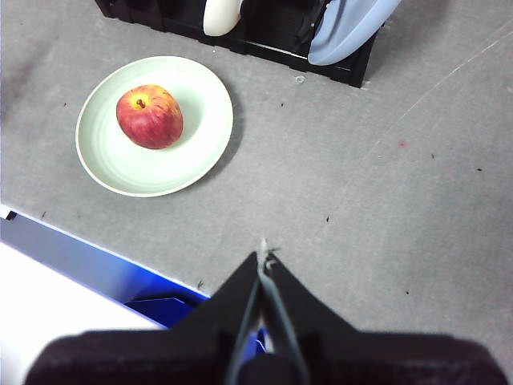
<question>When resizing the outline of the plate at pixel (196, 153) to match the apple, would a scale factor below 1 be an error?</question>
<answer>no</answer>
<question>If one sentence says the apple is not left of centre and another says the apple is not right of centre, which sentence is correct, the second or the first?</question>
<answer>the second</answer>
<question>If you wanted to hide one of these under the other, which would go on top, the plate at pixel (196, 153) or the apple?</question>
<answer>the plate</answer>
